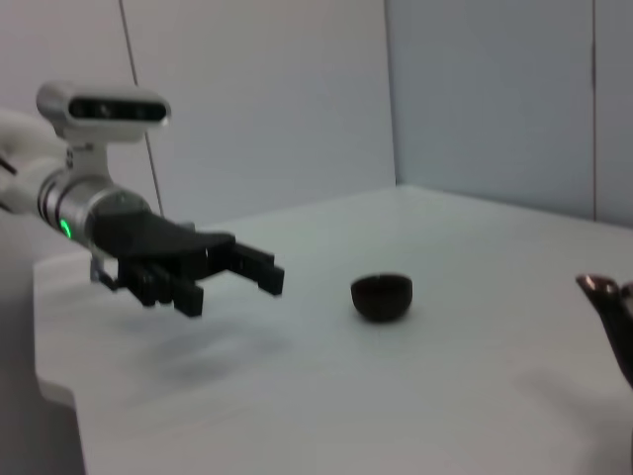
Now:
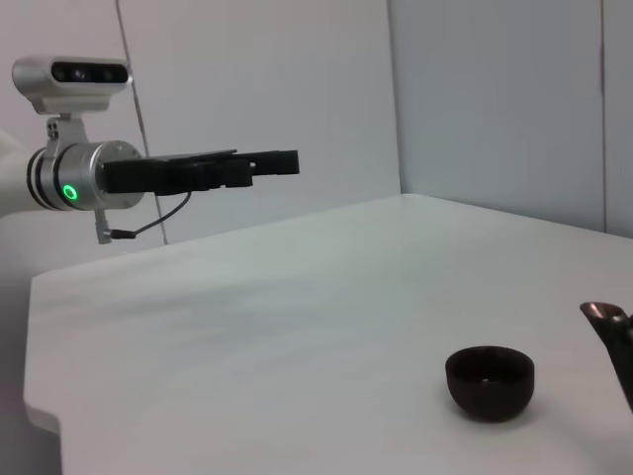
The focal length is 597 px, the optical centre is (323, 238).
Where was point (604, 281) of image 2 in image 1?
[594, 266]
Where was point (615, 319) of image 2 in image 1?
[608, 290]
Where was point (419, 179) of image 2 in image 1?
[414, 170]
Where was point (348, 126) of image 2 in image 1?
[344, 117]
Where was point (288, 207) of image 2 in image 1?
[285, 196]
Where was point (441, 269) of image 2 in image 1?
[437, 255]
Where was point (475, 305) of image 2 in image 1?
[471, 288]
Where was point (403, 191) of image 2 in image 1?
[397, 181]
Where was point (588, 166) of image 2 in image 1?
[579, 157]
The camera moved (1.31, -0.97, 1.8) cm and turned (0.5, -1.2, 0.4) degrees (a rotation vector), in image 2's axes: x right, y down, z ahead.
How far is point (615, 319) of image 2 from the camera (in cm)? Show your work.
Same point in image 1: (608, 290)
Lens distortion: small
Without the rotation = (608, 290) rotated by (-0.5, 1.2, -0.4) degrees = (624, 294)
Disparity in y = 294 − 319 = -25 px
Pixels from centre = 294 − 238 = 56 px
Depth = (focal length × move down − pixels from centre × move ahead) ÷ disparity = (597 × (-0.97) − 56 × 1.8) ÷ (-25) = (-579.09 − 100.8) ÷ (-25) = -679.89 ÷ (-25) = 27.2 cm
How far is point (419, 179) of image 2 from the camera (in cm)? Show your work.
Same point in image 1: (414, 170)
Lens distortion: small
Without the rotation = (414, 170) rotated by (-0.5, 1.2, -0.4) degrees = (426, 174)
Disparity in x = 426 − 419 = 7 px, too small to triangulate
Depth by eye ≈ 96.8 cm
